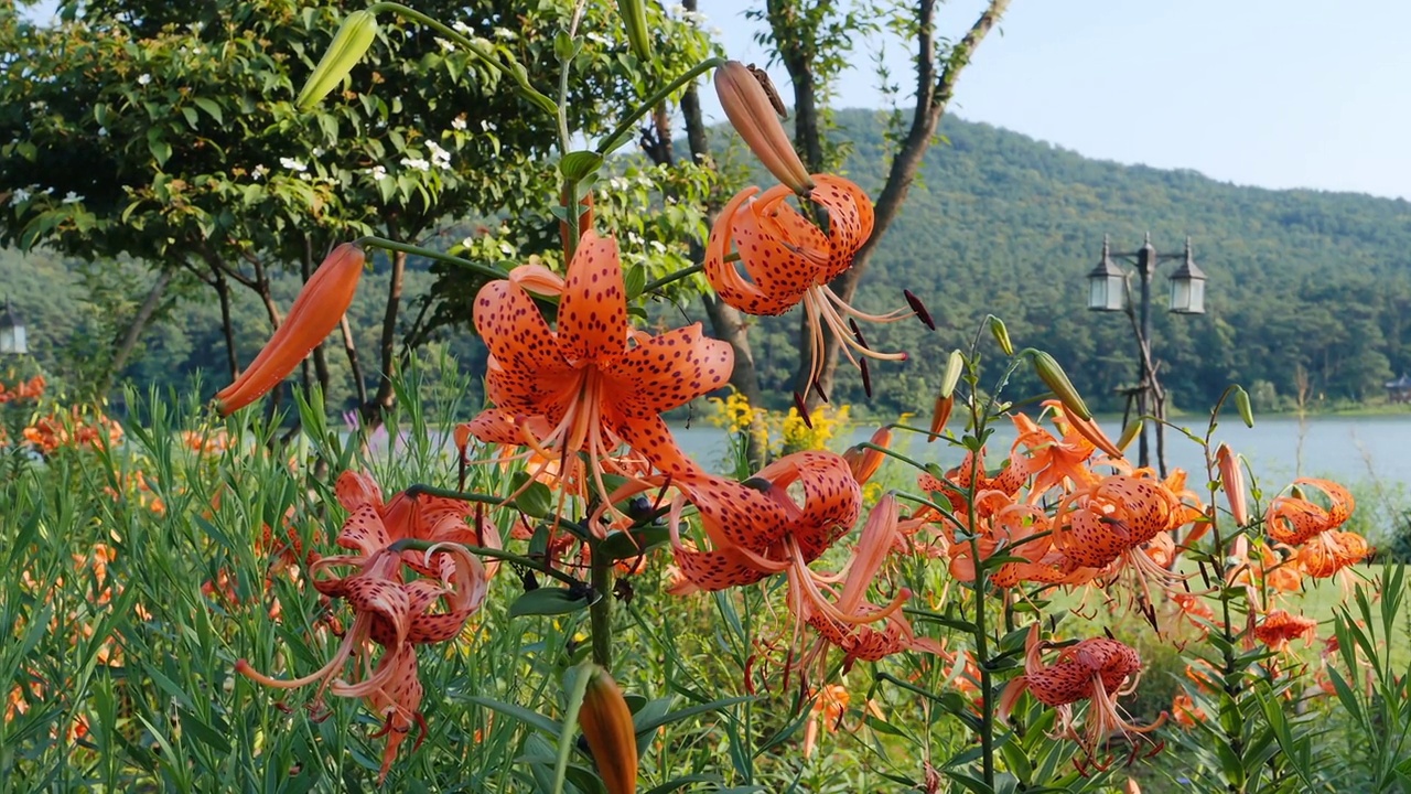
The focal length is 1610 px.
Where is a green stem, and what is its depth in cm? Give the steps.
Position in the image: (492, 554)
Edges: (394, 543), (582, 582)
Size in the image = sqrt((582 - 394)^2 + (582 - 543)^2) = 192 px
Physical size ≈ 7.5 cm
Distance from the camera = focal length * physical size / size in the image = 1610 * 7.5 / 192 = 62.9 cm
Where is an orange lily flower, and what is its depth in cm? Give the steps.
Position in the image: (388, 603)
Edges: (379, 779), (411, 499)
Size in the image = sqrt((411 - 379)^2 + (779 - 499)^2) = 282 px
Physical size ≈ 11.1 cm
Distance from the camera = focal length * physical size / size in the image = 1610 * 11.1 / 282 = 63.4 cm
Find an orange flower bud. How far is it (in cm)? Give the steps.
Position in the image: (300, 328)
Edges: (226, 416), (362, 249)
Size in the image = sqrt((362 - 226)^2 + (416 - 249)^2) = 215 px
Physical size ≈ 8.3 cm
Distance from the camera = focal length * physical size / size in the image = 1610 * 8.3 / 215 = 62.2 cm
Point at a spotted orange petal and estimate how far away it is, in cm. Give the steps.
Position in the image: (593, 301)
Edges: (588, 360), (598, 236)
Size in the image = sqrt((598 - 588)^2 + (360 - 236)^2) = 124 px
Physical size ≈ 4.8 cm
Distance from the camera = focal length * physical size / size in the image = 1610 * 4.8 / 124 = 62.3 cm
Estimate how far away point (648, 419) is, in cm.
65.9
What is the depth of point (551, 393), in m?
0.666
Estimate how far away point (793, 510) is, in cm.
64.4
